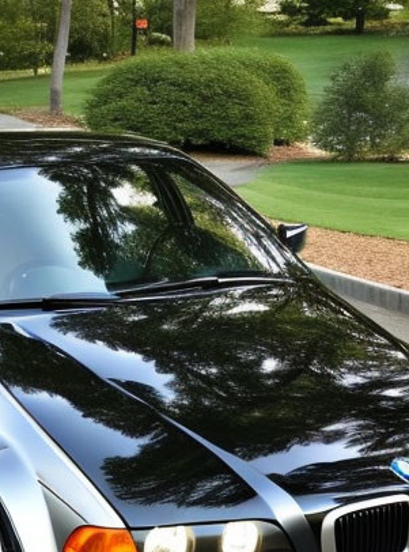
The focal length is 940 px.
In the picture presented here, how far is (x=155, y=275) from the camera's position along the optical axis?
3824 millimetres

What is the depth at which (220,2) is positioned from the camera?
176 feet

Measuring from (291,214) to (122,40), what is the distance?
2132 inches

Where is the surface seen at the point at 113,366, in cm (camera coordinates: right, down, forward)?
(-30, 30, 308)

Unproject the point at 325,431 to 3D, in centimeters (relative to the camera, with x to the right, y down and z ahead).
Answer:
(35, 45, 270)

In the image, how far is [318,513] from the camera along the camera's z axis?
2.42m

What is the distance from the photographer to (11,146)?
4.32 metres

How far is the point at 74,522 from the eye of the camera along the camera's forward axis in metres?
2.41

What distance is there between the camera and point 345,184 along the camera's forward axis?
18.3 metres

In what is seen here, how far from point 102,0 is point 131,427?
196 ft

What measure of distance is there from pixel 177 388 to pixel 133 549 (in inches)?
27.9

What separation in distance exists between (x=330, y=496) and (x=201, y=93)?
1829 centimetres

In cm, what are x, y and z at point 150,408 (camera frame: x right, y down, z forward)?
(-16, 40, 280)

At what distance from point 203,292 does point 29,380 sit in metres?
1.01

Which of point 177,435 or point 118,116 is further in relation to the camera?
point 118,116

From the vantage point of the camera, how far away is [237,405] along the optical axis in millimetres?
2829

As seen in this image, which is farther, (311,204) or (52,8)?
(52,8)

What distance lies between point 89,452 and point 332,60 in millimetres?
61286

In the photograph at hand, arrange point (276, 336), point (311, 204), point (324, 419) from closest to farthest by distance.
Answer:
point (324, 419), point (276, 336), point (311, 204)

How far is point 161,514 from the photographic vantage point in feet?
7.72

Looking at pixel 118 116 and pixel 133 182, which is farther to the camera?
pixel 118 116

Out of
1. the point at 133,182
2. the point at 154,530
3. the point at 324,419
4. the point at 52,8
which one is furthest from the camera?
the point at 52,8

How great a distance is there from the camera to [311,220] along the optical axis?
479 inches
